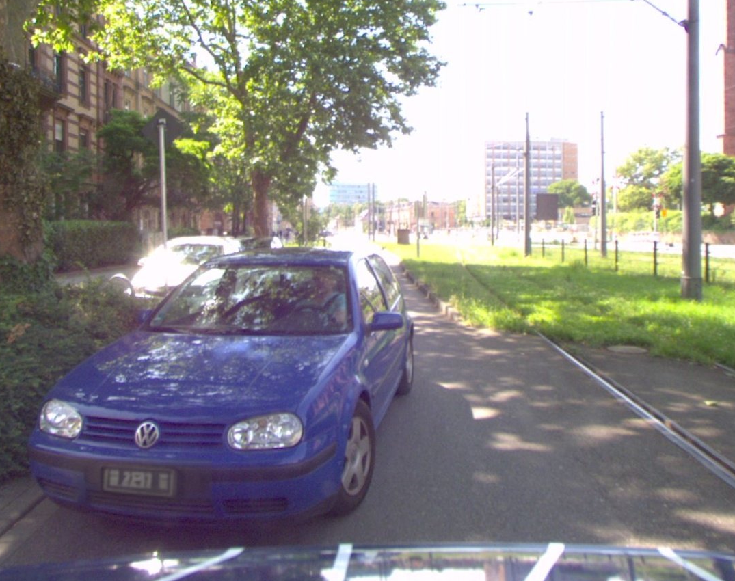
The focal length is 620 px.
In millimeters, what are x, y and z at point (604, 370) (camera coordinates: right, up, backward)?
(2713, -895, -7384)

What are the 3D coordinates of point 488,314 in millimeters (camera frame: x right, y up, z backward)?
(2197, -400, -11620)

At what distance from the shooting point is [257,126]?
19215 mm

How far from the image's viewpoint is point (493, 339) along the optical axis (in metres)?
9.47

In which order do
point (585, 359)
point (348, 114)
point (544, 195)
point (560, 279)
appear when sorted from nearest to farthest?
point (585, 359) < point (560, 279) < point (348, 114) < point (544, 195)

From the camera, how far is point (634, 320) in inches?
414

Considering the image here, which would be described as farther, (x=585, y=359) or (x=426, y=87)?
(x=426, y=87)

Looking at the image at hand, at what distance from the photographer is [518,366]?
7.69 meters

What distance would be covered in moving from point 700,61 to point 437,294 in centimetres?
668

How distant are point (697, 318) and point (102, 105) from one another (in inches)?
1436

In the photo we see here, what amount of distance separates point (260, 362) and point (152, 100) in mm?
47368

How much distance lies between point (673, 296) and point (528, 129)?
18944 mm

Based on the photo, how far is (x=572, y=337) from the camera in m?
8.94

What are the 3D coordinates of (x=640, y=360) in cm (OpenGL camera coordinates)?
(338, -84, -801)

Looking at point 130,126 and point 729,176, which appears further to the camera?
point 729,176

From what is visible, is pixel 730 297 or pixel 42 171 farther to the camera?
pixel 42 171

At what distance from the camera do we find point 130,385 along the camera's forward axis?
3.53 metres

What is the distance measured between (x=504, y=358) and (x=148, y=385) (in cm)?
552

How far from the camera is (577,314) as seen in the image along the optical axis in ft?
36.4

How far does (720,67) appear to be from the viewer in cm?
6796

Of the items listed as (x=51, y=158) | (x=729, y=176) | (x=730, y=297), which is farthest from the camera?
(x=729, y=176)

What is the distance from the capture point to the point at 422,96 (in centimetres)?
2543

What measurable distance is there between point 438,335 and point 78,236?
50.9ft
